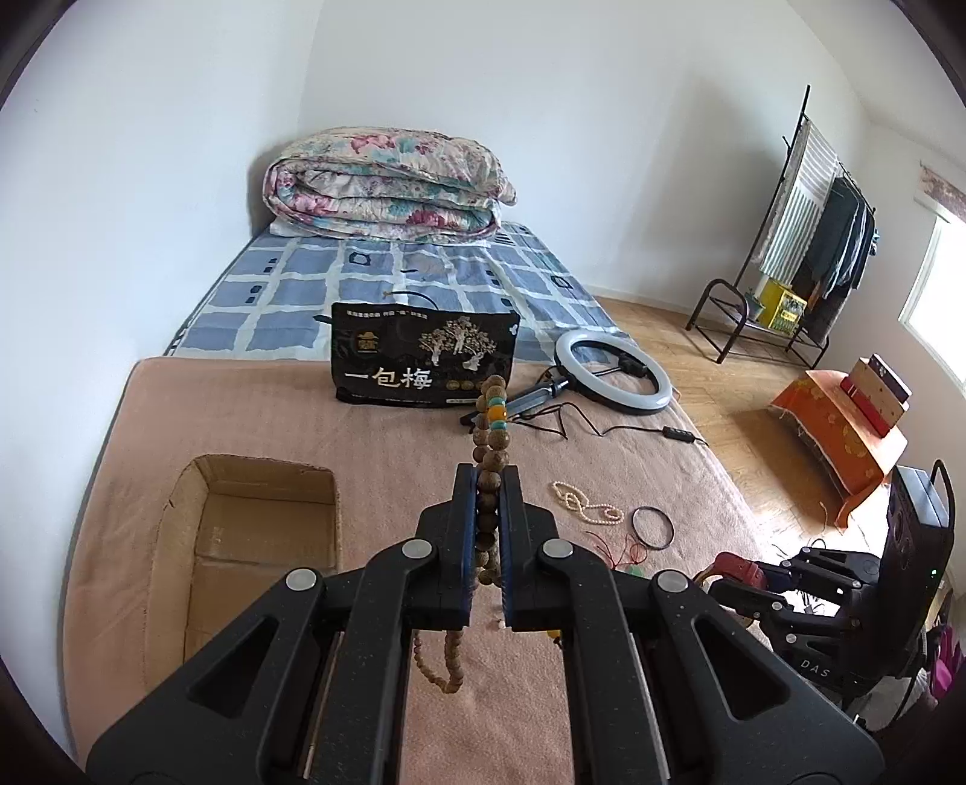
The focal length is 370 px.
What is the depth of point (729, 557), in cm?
18.3
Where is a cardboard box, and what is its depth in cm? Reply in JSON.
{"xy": [239, 522], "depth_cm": 30.5}
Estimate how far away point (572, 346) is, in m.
0.743
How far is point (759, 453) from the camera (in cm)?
116.9
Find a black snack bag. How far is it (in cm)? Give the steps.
Position in the image: (393, 355)
Edge pixels: (331, 351), (511, 361)
Apparent size = √((511 − 331)² + (361 − 351)²) = 180 px
Physical size ≈ 23.3 cm
Distance = focal length × physical size ÷ apparent size = 370 × 23.3 ÷ 180 = 47.9 cm
